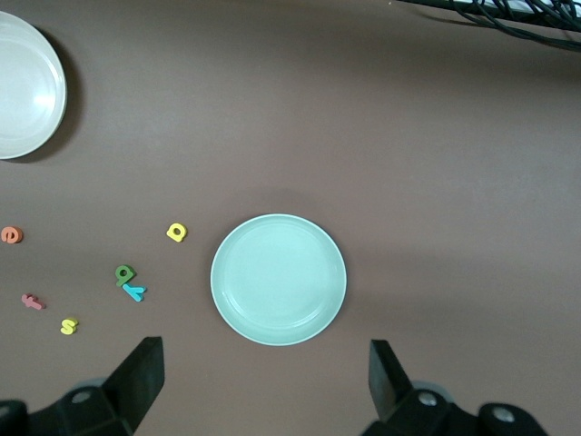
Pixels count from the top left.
Operator: Are the gripper and the round pale mint-green plate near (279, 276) aligned to within 0.05 m? (yes/no)
Robot: No
Operator: How far should the end effector advance along its axis to be level with the round pale mint-green plate in m?
Robot: 0.367
